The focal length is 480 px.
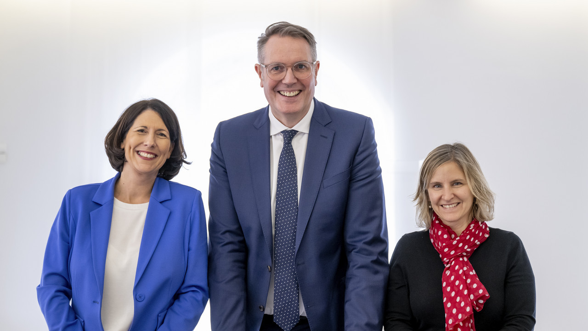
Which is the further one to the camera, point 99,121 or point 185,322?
point 99,121

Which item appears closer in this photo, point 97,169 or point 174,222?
point 174,222

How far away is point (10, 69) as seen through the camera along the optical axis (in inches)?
142

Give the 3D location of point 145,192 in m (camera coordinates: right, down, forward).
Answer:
(-0.63, 0.11, 2.01)

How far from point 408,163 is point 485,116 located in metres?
0.68

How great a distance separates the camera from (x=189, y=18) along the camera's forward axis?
3.62m

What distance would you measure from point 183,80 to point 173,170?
1.63 metres

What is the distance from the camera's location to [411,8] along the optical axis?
3.62 metres

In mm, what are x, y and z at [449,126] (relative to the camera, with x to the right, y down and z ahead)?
(1179, -294, 3605)

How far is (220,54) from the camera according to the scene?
11.8 ft

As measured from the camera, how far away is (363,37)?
3625 mm

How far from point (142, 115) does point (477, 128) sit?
8.47 ft

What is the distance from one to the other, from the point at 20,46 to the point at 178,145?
2345mm

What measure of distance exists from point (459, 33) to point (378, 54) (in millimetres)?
627

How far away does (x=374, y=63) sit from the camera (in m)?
3.63

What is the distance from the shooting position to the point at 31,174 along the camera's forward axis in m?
3.60

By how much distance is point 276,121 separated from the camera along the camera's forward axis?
2031mm

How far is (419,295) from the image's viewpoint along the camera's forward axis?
1954 millimetres

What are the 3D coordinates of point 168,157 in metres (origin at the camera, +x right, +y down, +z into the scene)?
(-0.54, -0.03, 2.04)

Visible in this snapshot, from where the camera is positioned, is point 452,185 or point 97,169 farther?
point 97,169

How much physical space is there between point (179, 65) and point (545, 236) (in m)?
3.05
